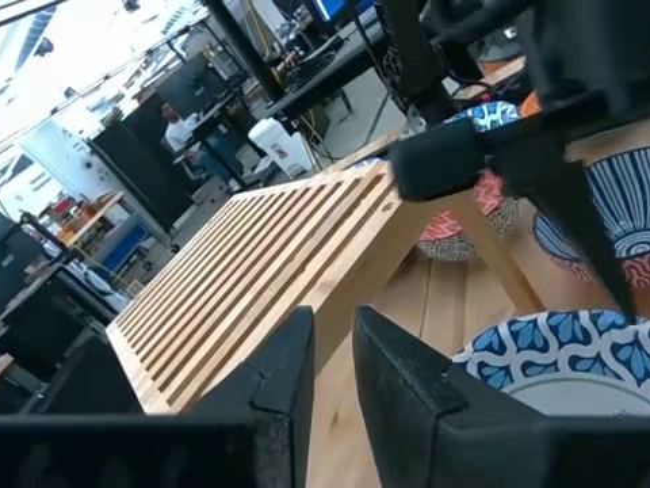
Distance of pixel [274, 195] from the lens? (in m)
0.494m.
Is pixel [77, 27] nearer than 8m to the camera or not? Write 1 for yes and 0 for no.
1
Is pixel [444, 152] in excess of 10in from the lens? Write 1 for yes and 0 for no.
0
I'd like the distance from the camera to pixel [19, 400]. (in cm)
257.5cm.
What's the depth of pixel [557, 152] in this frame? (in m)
0.182m.
